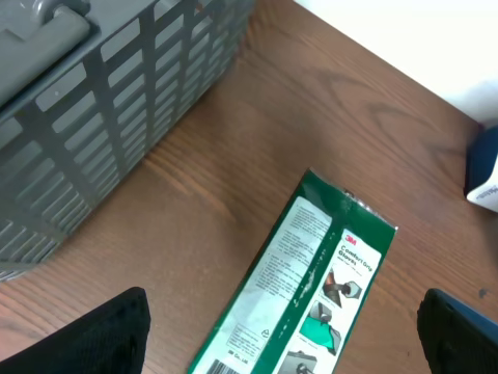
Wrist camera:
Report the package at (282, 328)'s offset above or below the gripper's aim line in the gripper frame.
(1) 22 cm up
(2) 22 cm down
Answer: (2) 22 cm down
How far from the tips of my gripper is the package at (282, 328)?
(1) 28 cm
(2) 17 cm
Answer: (1) 28 cm
